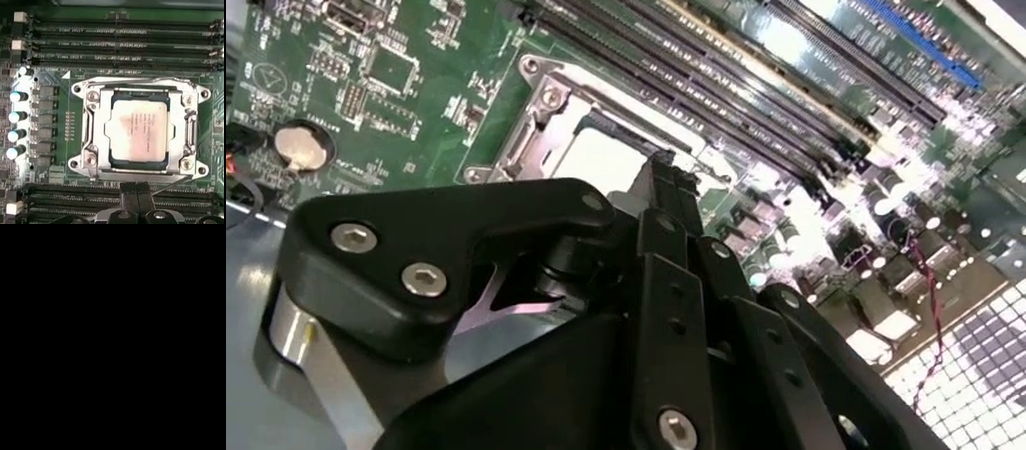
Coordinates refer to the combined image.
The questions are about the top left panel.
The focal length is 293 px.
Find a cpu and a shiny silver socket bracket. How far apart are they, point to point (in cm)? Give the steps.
Cpu: at (138, 125), depth: about 20.8 cm
Shiny silver socket bracket: at (138, 92), depth: about 21.3 cm
Gap across the image: about 2.4 cm
Depth gap = 21.3 - 20.8 = 0.5 cm
Straight-line distance = sqrt(gap across the image^2 + depth gap^2) = sqrt(2.4^2 + 0.5^2) = 2.5 cm
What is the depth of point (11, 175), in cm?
21.7
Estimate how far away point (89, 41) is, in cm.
21.9
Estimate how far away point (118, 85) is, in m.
0.215
